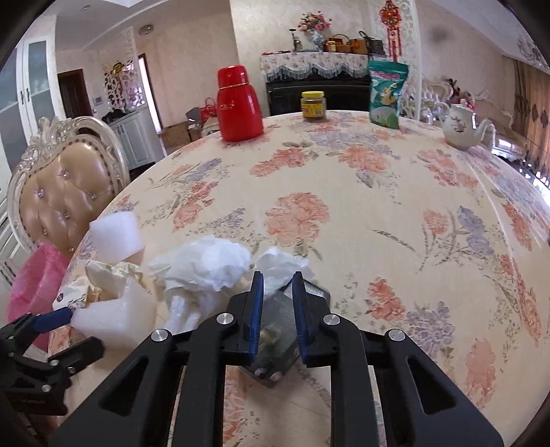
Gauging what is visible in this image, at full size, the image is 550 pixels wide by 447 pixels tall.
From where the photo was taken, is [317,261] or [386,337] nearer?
[386,337]

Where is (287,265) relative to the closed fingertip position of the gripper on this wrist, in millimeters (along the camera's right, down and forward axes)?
(9, -4, 48)

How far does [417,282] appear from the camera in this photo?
7.30 inches

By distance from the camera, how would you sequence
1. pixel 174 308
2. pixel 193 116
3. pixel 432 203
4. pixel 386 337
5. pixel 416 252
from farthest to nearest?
pixel 193 116 > pixel 432 203 > pixel 416 252 > pixel 174 308 > pixel 386 337

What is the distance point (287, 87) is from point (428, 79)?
2.185m

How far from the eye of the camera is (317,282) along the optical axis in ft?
0.685

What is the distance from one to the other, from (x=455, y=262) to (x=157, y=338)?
29.4cm

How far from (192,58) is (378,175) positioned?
4130 millimetres

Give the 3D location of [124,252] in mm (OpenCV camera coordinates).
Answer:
(-194, 32, 220)

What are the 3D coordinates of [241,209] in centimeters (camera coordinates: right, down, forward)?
(-5.4, -2.8, 32.3)

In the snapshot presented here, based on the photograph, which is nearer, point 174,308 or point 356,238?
point 174,308

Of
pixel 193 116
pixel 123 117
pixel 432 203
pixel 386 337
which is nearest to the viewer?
pixel 386 337

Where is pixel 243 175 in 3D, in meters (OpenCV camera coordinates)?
(-0.065, -0.102, 0.408)

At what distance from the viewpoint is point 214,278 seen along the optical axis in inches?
6.01

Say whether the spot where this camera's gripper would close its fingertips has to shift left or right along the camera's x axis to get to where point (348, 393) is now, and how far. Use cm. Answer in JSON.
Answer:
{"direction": "right", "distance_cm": 1.8}

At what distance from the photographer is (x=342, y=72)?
184.1 cm

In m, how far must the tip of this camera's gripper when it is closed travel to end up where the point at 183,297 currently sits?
0.080

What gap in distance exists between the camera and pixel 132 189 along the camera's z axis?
0.457m

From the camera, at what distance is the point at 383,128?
585 mm

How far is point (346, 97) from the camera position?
1927mm

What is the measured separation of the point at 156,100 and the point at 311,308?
4541mm

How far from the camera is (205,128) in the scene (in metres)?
2.481

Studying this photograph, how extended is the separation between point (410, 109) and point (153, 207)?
2603 mm

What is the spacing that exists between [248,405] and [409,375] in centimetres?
13.9

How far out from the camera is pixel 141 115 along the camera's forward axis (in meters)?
2.313

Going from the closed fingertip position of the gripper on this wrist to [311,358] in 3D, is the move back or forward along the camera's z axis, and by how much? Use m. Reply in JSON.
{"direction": "back", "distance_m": 0.067}

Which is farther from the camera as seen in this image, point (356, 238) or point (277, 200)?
point (277, 200)
